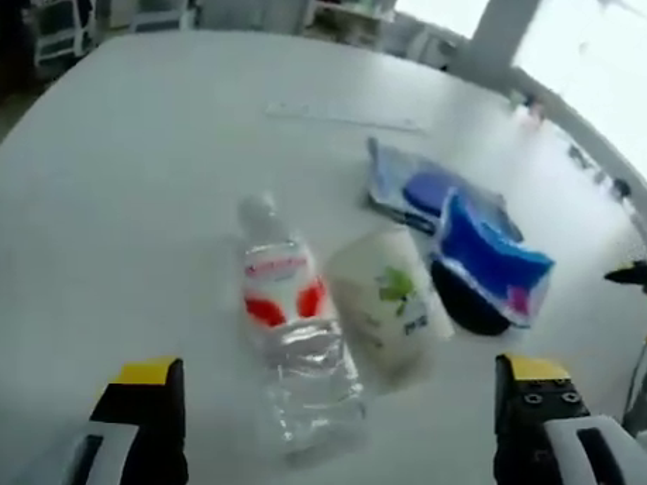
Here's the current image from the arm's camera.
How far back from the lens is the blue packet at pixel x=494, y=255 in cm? Close to 23.7 cm.
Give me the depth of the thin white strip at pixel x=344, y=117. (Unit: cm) About 44.3 cm.
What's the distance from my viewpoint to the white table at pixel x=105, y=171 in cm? I'd estimate 25.2 cm.
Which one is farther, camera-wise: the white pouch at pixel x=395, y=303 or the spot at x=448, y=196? The more distant is the spot at x=448, y=196.
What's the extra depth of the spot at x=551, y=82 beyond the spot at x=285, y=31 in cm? Roughly 65.5 cm farther from the camera.
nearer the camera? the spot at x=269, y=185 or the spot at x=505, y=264 Should be the spot at x=505, y=264.
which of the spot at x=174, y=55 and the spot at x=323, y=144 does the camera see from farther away I think the spot at x=174, y=55.
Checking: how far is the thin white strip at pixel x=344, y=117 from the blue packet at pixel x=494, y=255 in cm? That's roughly 31.7 cm.
